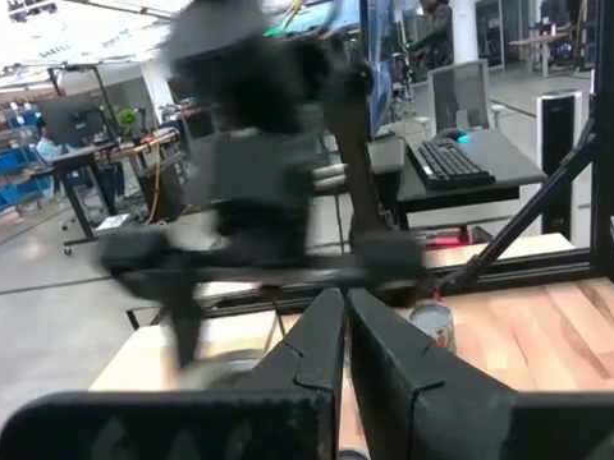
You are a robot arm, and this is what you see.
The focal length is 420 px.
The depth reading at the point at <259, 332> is 19.0 inches.
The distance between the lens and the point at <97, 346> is 100.5 inches.
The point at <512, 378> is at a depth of 20.6 inches.
